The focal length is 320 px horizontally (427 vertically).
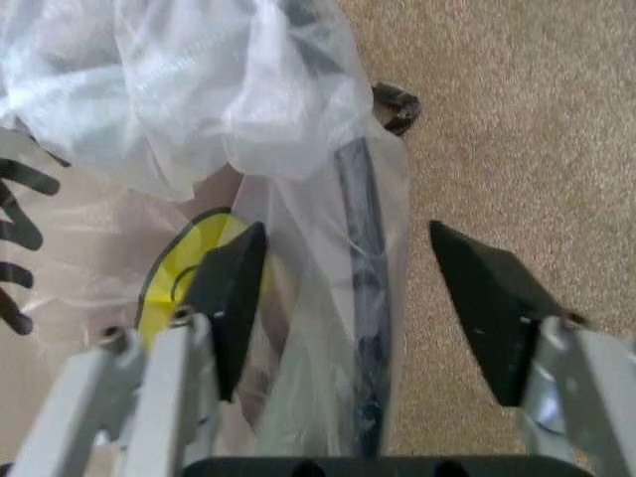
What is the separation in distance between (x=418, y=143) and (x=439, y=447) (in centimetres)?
21.8

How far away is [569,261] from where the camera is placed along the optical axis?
0.276 m

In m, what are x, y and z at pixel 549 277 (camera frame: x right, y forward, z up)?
(0.207, 0.280, -0.023)

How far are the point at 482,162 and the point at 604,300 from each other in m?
0.130

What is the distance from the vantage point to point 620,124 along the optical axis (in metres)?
0.270

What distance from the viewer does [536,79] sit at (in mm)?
293

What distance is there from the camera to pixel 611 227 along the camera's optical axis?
26.7 centimetres

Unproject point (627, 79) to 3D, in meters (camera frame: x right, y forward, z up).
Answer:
(0.266, 0.270, 0.104)

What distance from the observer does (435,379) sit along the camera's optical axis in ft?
0.989

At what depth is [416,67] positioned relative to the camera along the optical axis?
1.077 feet

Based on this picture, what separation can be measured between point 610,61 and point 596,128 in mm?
45

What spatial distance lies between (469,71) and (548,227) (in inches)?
5.17

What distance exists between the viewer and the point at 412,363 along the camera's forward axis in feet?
1.017

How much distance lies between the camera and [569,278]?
0.275 m
